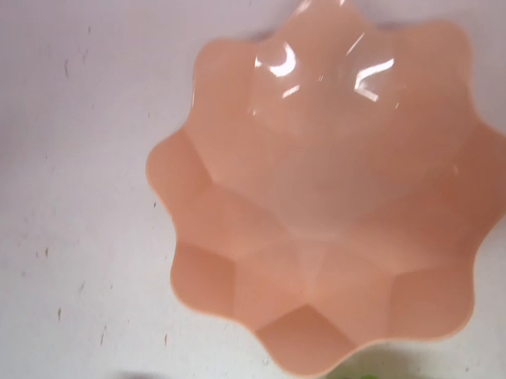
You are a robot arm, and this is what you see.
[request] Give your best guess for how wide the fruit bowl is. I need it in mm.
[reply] Roughly 233 millimeters.
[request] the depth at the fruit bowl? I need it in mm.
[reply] Roughly 271 millimeters.
